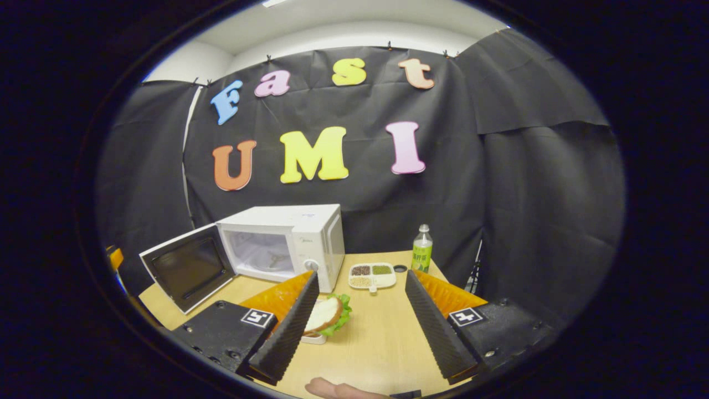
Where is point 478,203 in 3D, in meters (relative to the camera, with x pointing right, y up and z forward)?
(0.622, 0.000, 0.756)

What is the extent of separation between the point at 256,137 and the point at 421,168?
2.862 feet

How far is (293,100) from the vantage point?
0.771 meters

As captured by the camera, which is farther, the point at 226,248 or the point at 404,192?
the point at 404,192

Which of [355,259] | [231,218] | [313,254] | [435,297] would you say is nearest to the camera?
[435,297]

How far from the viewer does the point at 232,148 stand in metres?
0.767

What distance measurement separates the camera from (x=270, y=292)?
0.324ft

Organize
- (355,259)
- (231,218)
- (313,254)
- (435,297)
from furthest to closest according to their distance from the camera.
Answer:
(355,259) → (231,218) → (313,254) → (435,297)

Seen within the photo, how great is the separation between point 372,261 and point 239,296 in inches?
21.52

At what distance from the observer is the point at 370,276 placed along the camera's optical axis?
55.9 cm

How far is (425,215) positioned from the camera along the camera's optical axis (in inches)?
31.93

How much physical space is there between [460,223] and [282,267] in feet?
2.763

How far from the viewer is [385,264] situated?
647 millimetres

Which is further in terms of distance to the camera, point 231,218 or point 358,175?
point 358,175

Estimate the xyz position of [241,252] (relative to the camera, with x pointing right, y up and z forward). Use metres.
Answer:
(-0.479, -0.233, 0.600)

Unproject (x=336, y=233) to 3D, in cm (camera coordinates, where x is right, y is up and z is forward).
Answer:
(-7.0, -11.8, 60.5)

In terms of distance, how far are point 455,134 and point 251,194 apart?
1105 mm

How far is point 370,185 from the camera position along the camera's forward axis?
807 mm

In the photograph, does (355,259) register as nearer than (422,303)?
No

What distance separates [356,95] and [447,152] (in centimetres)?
56.1

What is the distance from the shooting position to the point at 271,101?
30.06 inches

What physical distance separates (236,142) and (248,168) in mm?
200

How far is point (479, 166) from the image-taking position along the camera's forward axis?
0.725 meters
